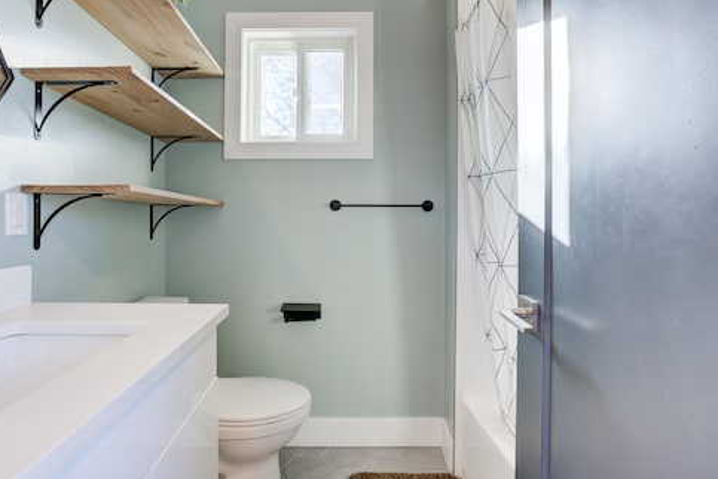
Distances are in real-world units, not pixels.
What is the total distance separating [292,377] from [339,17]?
1.85 meters

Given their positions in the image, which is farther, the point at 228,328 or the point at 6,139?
the point at 228,328

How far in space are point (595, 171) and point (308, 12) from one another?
190 cm

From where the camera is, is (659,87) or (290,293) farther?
(290,293)

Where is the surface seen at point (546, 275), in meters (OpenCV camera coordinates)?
(0.35, 0.07, 0.84)

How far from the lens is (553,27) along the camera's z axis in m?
0.78

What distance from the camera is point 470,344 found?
2.01 m

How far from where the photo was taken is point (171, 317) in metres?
1.02

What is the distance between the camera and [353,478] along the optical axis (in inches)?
76.0

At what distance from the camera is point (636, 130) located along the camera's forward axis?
0.58m

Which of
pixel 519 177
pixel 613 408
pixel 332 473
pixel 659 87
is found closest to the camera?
pixel 659 87

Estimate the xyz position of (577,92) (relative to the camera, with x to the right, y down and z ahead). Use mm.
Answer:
(349, -237, 712)

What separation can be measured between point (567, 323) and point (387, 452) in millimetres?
1683

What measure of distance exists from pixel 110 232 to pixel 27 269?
47 cm

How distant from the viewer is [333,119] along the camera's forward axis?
7.50 ft

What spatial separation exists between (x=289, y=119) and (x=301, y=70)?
27 centimetres

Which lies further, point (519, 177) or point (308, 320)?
point (308, 320)

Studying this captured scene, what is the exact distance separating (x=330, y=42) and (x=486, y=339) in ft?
5.50

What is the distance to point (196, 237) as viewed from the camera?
2.15 m

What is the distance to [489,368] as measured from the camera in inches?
78.6

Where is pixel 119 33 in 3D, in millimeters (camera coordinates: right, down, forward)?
(-933, -801, 1564)

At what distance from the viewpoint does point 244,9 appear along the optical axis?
2.12 m

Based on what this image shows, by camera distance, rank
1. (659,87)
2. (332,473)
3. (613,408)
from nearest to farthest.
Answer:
(659,87), (613,408), (332,473)
